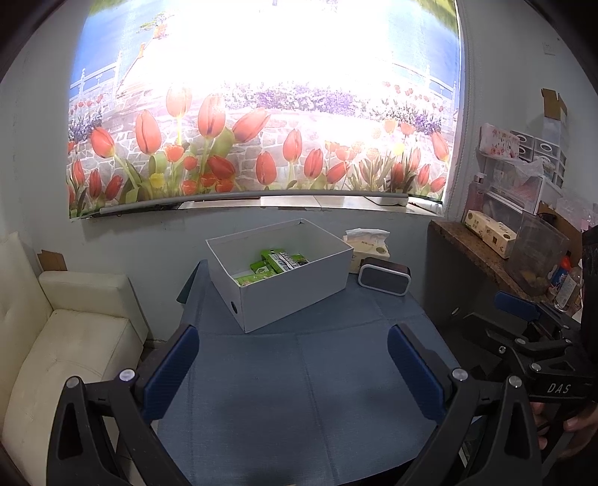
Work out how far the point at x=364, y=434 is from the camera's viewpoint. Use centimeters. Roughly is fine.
26 centimeters
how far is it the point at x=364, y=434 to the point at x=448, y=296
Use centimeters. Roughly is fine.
111 centimeters
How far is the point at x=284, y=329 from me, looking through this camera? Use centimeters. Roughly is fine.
46 centimeters
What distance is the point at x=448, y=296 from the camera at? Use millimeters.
1079 millimeters
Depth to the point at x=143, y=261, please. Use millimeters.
732 millimeters
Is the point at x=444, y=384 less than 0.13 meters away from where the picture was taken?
Yes
